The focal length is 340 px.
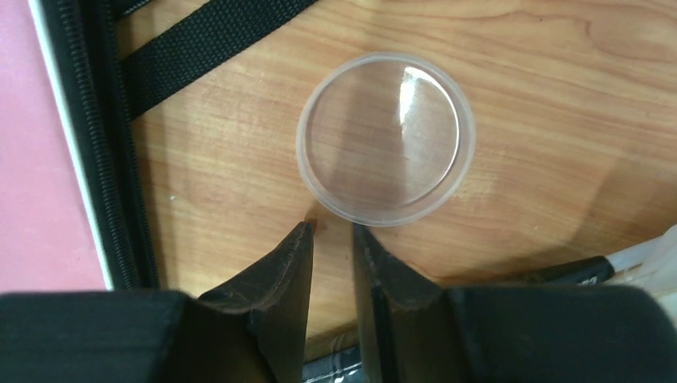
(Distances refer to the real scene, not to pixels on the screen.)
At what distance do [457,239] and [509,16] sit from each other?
3.47 inches

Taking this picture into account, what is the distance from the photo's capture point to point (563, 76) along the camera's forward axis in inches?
4.81

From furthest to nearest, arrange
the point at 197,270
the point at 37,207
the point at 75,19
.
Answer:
the point at 197,270 > the point at 37,207 > the point at 75,19

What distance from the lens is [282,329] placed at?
76mm

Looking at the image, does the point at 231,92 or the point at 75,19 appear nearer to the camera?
the point at 75,19

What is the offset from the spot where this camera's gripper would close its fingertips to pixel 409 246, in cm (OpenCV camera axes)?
(3.9, 0.8, 0.3)

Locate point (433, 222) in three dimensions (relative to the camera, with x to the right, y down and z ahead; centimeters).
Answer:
(4.2, 1.4, 14.7)

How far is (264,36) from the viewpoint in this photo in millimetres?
120

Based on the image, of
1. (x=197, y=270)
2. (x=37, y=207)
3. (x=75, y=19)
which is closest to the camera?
(x=75, y=19)

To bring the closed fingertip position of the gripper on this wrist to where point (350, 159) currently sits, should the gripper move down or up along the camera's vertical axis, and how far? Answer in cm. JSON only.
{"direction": "up", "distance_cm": 3.0}

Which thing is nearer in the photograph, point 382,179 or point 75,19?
point 75,19

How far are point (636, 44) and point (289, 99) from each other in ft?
0.404

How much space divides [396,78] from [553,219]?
91 mm

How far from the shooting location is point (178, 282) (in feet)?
0.539

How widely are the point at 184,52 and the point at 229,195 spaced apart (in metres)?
0.058

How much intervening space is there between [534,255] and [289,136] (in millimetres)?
119

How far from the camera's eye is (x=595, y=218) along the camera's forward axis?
0.143 meters

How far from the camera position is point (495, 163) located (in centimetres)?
13.6

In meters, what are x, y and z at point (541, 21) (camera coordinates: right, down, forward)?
(0.071, -0.057, 0.116)

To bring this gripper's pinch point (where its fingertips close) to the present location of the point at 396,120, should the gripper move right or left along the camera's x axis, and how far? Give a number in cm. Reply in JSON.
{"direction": "right", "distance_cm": 2.9}

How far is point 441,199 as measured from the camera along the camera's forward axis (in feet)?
0.469

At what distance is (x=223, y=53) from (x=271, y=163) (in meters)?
0.044

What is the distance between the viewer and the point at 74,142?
0.369ft

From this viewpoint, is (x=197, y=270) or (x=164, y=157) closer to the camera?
(x=164, y=157)

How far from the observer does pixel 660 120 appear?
127 mm

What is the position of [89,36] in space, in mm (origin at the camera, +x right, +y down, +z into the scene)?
(-76, -47, 104)

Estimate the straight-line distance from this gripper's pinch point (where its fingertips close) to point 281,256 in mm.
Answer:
48
